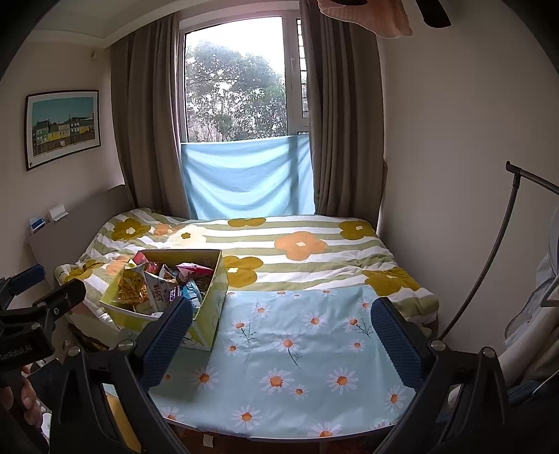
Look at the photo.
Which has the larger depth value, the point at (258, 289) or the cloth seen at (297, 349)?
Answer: The point at (258, 289), it's more distant.
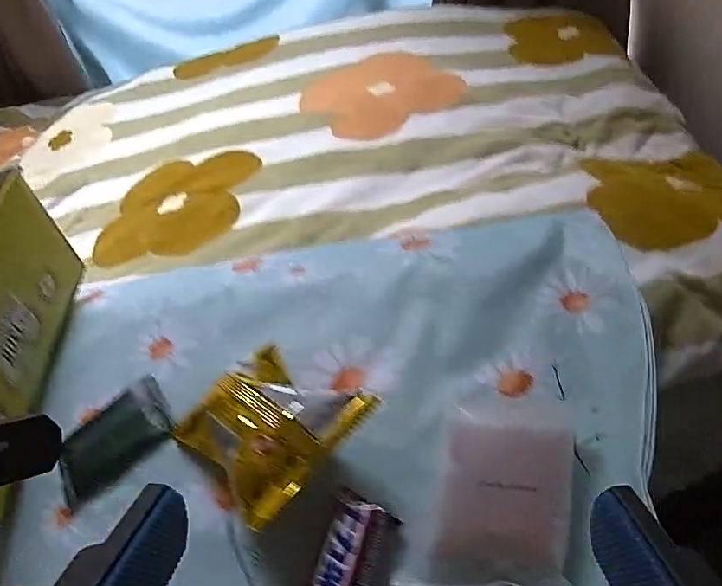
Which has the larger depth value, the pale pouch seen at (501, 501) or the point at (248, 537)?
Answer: The point at (248, 537), it's more distant.
